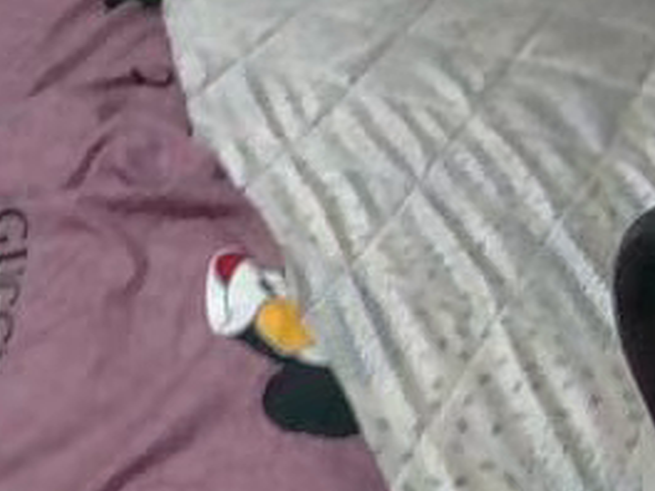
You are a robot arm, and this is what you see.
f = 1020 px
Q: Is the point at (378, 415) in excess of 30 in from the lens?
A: no
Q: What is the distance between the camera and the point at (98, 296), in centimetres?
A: approx. 54.0 cm
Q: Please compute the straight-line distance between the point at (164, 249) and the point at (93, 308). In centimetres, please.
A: approx. 5.7 cm
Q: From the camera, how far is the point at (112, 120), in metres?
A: approx. 0.639 m
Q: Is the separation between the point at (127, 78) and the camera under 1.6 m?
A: yes
